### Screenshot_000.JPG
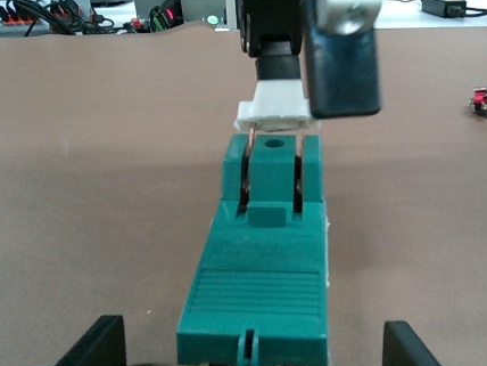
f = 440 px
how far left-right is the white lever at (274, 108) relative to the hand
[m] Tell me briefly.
Maybe 0.005 meters to the right.

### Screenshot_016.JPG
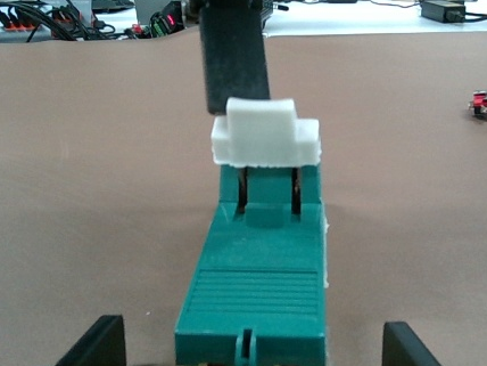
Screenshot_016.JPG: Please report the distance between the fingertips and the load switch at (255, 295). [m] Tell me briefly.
About 0.039 meters from the load switch at (255, 295).

